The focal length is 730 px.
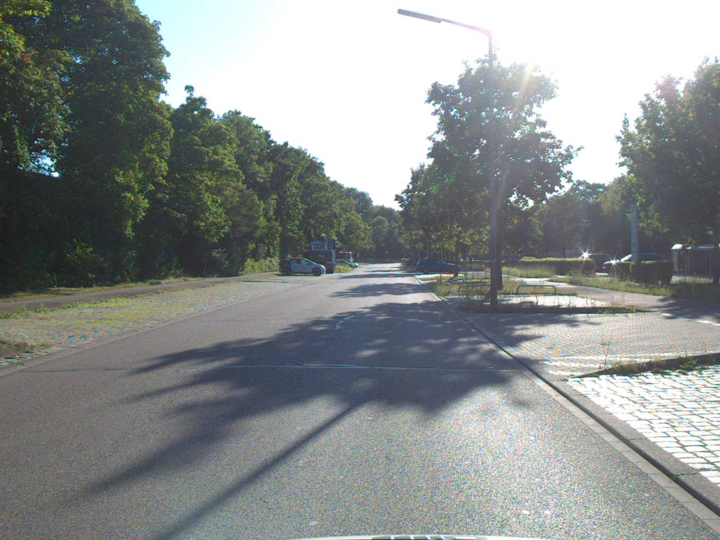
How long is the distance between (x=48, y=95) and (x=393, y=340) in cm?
1355

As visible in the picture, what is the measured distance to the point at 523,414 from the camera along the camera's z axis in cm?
712

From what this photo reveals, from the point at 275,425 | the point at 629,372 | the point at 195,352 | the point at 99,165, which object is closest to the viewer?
the point at 275,425

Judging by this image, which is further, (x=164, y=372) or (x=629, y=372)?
(x=164, y=372)

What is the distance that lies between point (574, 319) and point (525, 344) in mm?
4370

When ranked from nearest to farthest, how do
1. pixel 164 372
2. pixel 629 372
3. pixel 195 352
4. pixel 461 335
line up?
1. pixel 629 372
2. pixel 164 372
3. pixel 195 352
4. pixel 461 335

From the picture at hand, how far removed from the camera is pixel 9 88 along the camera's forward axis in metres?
20.3

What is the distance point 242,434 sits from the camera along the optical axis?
6378 millimetres

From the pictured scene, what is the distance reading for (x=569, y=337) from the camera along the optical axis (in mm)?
13575

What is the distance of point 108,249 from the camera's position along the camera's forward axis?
125 feet

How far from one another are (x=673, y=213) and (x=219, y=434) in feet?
113

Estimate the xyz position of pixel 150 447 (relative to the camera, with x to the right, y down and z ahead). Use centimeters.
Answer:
(-172, 138, 605)

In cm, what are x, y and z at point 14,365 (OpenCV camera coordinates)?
(-520, 136, 1118)

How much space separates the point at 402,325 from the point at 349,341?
3280mm

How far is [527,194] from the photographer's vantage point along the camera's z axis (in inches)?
1184

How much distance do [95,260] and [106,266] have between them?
73.4 inches

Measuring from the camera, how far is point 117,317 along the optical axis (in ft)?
63.4

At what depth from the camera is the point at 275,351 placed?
38.8 feet

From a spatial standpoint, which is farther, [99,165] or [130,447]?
[99,165]

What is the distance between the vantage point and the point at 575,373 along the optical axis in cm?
945

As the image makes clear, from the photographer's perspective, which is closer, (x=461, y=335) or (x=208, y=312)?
(x=461, y=335)

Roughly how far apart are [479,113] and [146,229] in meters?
19.6

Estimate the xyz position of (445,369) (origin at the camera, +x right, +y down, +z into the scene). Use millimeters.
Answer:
(1188, 1312, 10033)
